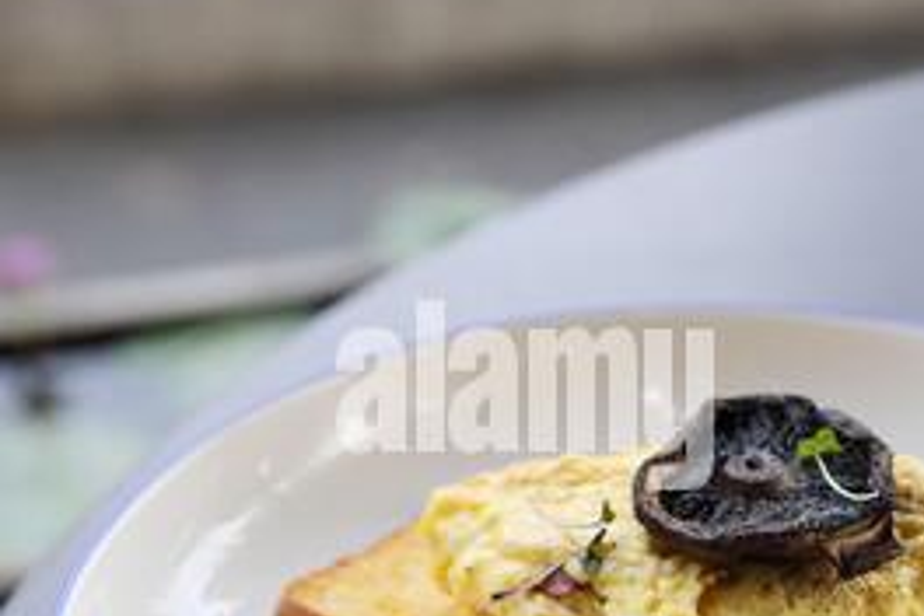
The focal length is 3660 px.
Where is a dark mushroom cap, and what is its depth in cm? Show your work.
Location: (771, 488)
Endpoints: (635, 477), (894, 498)
Span in the image = √((894 − 635)² + (498 − 477)²) = 260 px
True span ≈ 6.4 cm
Depth = focal length × true span ÷ span in the image = 3660 × 6.4 ÷ 260 = 90.1 cm
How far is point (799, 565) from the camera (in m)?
0.898
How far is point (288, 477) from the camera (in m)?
1.044
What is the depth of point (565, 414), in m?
1.083
